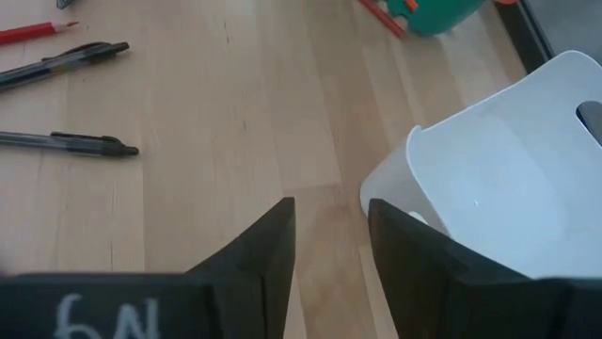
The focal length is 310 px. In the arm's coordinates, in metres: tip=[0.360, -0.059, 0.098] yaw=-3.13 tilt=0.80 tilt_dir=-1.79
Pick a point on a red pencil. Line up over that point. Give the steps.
Red pencil: pixel (30, 32)
Going straight down, the gripper lands at: (279, 260)
Error right in the picture ≈ -0.184 m
Error up in the picture ≈ 0.147 m
Picture right, in the arm's axes = (cos(yaw), sin(yaw)) = (cos(-3.13), sin(-3.13)) = (-1.000, -0.012)
Picture up, in the arm's axes = (-sin(yaw), cos(yaw)) = (0.012, -1.000)
Move = error right · picture right + error up · picture up = -0.184 · (-1.000, -0.012) + 0.147 · (0.012, -1.000) = (0.186, -0.145) m
Target = tip + move = (0.360, -0.059) + (0.186, -0.145) = (0.546, -0.204) m
Distance to move = √(0.186² + (-0.145)²) = 0.236 m
Lined up to begin with (within 0.02 m)? 0.236 ≥ 0.02, so no
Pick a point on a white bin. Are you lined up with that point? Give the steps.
White bin: pixel (494, 172)
Going straight down, the gripper lands at: (279, 260)
Error right in the picture ≈ 0.191 m
Error up in the picture ≈ 0.080 m
Picture right, in the arm's axes = (cos(yaw), sin(yaw)) = (cos(-3.13), sin(-3.13)) = (-1.000, -0.012)
Picture up, in the arm's axes = (-sin(yaw), cos(yaw)) = (0.012, -1.000)
Move = error right · picture right + error up · picture up = 0.191 · (-1.000, -0.012) + 0.080 · (0.012, -1.000) = (-0.190, -0.082) m
Target = tip + move = (0.360, -0.059) + (-0.190, -0.082) = (0.170, -0.141) m
Distance to move = √((-0.190)² + (-0.082)²) = 0.207 m
Lined up (within 0.02 m)? 0.207 ≥ 0.02, so no
